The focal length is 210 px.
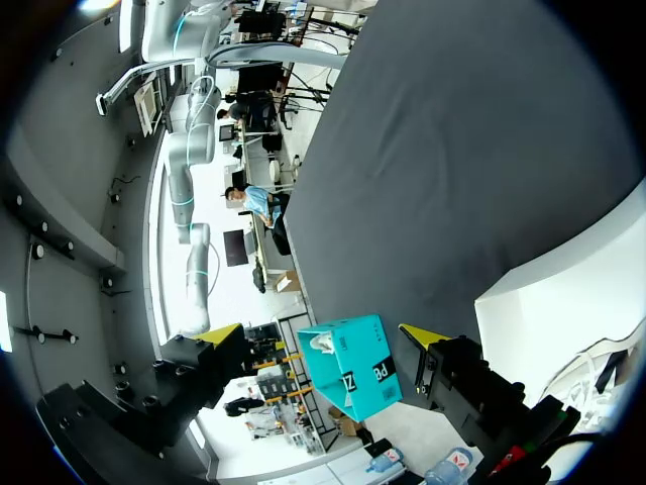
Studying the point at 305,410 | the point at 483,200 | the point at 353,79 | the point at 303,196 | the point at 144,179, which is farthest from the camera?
the point at 144,179

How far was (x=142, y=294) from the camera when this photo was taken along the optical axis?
7.453ft

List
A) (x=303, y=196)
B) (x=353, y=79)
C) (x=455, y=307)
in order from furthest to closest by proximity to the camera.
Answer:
(x=303, y=196)
(x=353, y=79)
(x=455, y=307)

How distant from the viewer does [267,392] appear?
232.0 centimetres

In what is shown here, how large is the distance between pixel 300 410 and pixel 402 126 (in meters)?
3.266

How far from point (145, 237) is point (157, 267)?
517 millimetres

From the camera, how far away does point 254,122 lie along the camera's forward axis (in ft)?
9.673

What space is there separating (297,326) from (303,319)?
0.155 metres

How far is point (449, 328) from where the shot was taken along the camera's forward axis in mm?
342

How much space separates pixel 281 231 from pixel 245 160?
1911 millimetres

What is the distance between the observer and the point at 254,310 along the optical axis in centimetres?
311.5

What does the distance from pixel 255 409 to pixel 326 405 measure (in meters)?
1.304

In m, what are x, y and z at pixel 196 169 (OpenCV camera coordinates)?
(-2.557, -1.602, 3.617)

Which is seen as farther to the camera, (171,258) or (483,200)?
(171,258)

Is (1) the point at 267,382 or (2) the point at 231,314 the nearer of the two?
(1) the point at 267,382

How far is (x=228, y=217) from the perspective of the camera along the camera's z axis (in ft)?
11.473

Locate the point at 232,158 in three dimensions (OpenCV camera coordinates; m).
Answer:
(-1.871, -1.887, 3.952)

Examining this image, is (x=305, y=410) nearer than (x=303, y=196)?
No

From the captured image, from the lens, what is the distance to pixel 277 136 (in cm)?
370.6

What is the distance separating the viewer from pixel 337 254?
29.01 inches

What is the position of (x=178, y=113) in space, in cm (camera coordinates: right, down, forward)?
(-349.8, -327.0, 355.7)

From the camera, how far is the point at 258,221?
3171mm

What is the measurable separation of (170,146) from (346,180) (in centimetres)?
58.6
